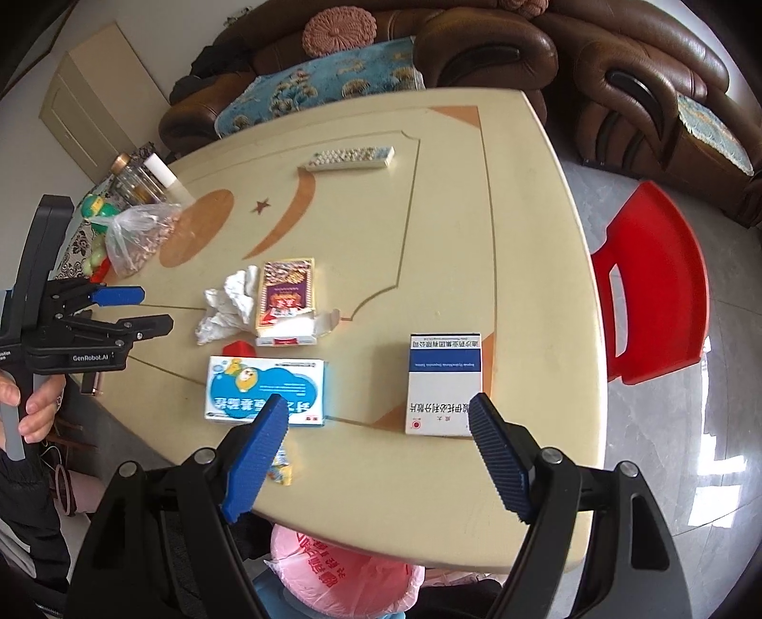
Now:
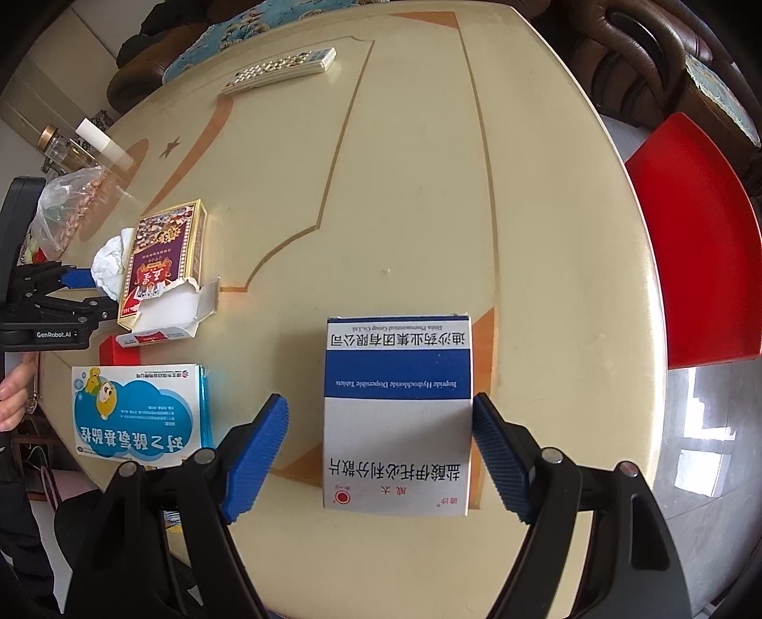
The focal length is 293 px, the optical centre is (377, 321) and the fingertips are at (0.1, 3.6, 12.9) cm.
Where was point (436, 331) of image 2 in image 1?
[464, 340]
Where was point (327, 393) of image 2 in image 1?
[410, 369]
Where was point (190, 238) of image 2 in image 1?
[311, 283]
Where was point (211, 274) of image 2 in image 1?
[324, 307]
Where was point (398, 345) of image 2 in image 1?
[447, 346]
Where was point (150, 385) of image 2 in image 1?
[286, 371]
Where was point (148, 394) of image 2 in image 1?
[284, 376]
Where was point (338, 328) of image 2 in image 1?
[416, 338]
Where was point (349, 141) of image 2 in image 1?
[411, 229]
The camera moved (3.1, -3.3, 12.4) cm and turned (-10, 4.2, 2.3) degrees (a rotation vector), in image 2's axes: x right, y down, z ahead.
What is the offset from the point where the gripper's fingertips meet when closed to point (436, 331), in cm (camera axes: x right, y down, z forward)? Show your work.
Match in image 1: (464, 340)
Lens distortion: small
Without the rotation = (464, 340) rotated by (10, -4.2, -2.3) degrees = (441, 286)
Shift in y = 286 - 331 = -45 px
Pixels from centre = 286 - 321 = -35 px
Depth = (focal length * move down - pixels from centre * move ahead) / shift = (293 * (-3.3) - (-35) * 12.4) / (-45) = (-966.9 - (-434)) / (-45) = -532.9 / (-45) = 11.8 cm
Right of the camera = (x - centre x) * depth / focal length = (436 - 377) * 11.8 / 293 = 2.4 cm
Down from the camera = (y - centre y) * depth / focal length = (331 - 321) * 11.8 / 293 = 0.4 cm
Offset = (right, down, depth) - fingertips = (2.4, 0.4, 11.8) - (0.1, 3.6, 12.9) = (2.3, -3.2, -1.1) cm
Between the fingers? no
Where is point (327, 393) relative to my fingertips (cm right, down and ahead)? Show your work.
Match in image 1: (410, 369)
Lens distortion: small
Without the rotation = (410, 369) rotated by (10, -4.2, -2.3) degrees = (389, 316)
Shift in y = 316 - 393 = -77 px
Pixels from centre = 316 - 321 = -5 px
Depth = (focal length * move down - pixels from centre * move ahead) / shift = (293 * (-3.3) - (-5) * 12.4) / (-77) = (-966.9 - (-62)) / (-77) = -904.9 / (-77) = 11.8 cm
Right of the camera = (x - centre x) * depth / focal length = (327 - 377) * 11.8 / 293 = -2.0 cm
Down from the camera = (y - centre y) * depth / focal length = (393 - 321) * 11.8 / 293 = 2.9 cm
Offset = (right, down, depth) - fingertips = (-2.0, 2.9, 11.8) - (0.1, 3.6, 12.9) = (-2.1, -0.7, -1.1) cm
Between the fingers? maybe
